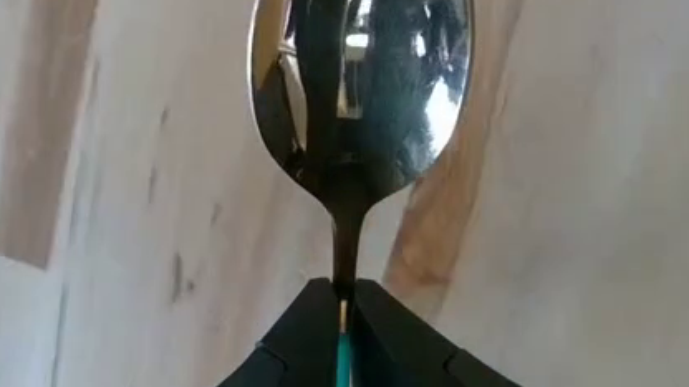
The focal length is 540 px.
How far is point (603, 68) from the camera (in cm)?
12.4
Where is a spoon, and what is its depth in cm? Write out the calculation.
Position in the image: (360, 50)
Edges: (257, 122), (456, 122)
Size in pixels = 456 − 257 = 199 px
Actual size ≈ 3.4 cm
Distance from the camera = focal length × actual size / size in pixels = 540 × 3.4 / 199 = 9.2 cm
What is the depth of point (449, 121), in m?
0.092
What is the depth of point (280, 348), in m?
0.074
